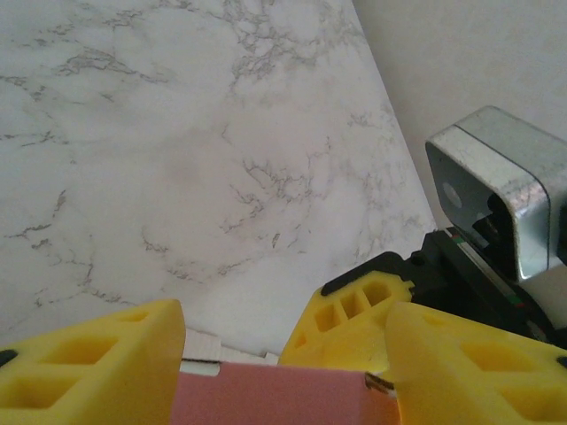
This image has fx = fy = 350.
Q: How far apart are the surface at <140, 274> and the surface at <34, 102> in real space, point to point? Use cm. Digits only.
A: 9.5
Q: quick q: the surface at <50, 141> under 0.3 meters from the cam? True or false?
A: True
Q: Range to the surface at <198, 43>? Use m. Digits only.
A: 0.254
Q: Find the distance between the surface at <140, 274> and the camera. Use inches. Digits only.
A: 7.1
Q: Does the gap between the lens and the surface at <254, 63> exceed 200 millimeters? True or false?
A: True
